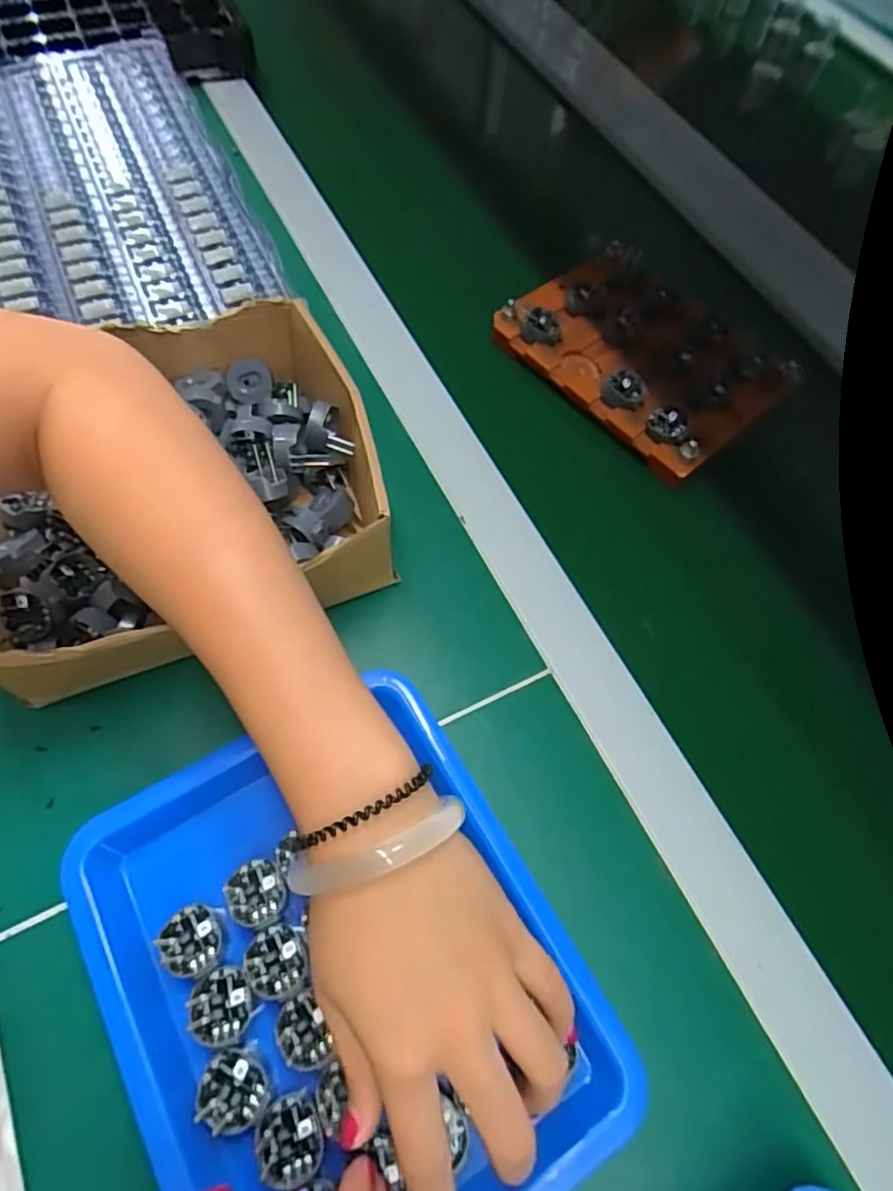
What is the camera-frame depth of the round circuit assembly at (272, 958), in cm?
27.3
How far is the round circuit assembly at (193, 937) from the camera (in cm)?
27.5
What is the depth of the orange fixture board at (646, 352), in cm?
46.9
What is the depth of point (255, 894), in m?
0.283
